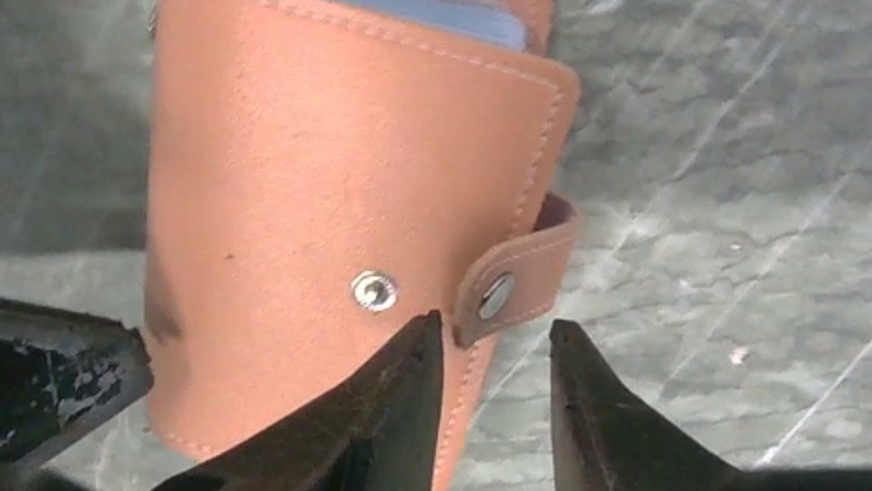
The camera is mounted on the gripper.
Q1. Which side of the photo, bottom or top, should a crop start from so that the tan wallet at (361, 111) disappears before the metal stud at (373, 286)? Answer in JSON.
A1. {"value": "top"}

Q2. Ranking the objects by how close they appear to the image's bottom edge, closest first, does the metal stud at (373, 286) rank above the tan wallet at (361, 111)? Answer in JSON.
A2. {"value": "yes"}

